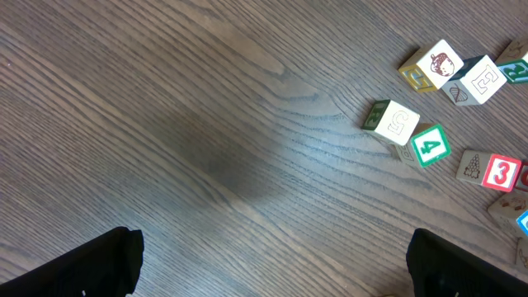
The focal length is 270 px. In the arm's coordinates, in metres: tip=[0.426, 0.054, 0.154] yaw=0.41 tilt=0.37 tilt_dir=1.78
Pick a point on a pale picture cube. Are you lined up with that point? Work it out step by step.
Pale picture cube: pixel (435, 62)
Going straight down, the gripper lands at: (250, 169)
Error right in the picture ≈ 0.153 m
Error up in the picture ≈ 0.095 m
Picture right, in the arm's axes = (cos(yaw), sin(yaw)) = (cos(0.41), sin(0.41)) = (0.917, 0.399)
Picture up, in the arm's axes = (-sin(yaw), cos(yaw)) = (-0.399, 0.917)
Move = error right × picture right + error up × picture up = 0.153 × (0.917, 0.399) + 0.095 × (-0.399, 0.917) = (0.102, 0.148) m
Target = tip + move = (0.426, 0.054) + (0.102, 0.148) = (0.528, 0.202) m
Length of the move = √(0.102² + 0.148²) = 0.180 m
Lined up (within 0.02 m)? 0.180 ≥ 0.02, so no
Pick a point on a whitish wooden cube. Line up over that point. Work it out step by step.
Whitish wooden cube: pixel (391, 122)
Going straight down, the gripper lands at: (250, 169)
Error right in the picture ≈ 0.118 m
Error up in the picture ≈ 0.045 m
Picture right, in the arm's axes = (cos(yaw), sin(yaw)) = (cos(0.41), sin(0.41)) = (0.917, 0.399)
Picture up, in the arm's axes = (-sin(yaw), cos(yaw)) = (-0.399, 0.917)
Move = error right × picture right + error up × picture up = 0.118 × (0.917, 0.399) + 0.045 × (-0.399, 0.917) = (0.090, 0.088) m
Target = tip + move = (0.426, 0.054) + (0.090, 0.088) = (0.516, 0.142) m
Length of the move = √(0.090² + 0.088²) = 0.126 m
Lined up before the move (within 0.02 m)? 0.126 ≥ 0.02, so no
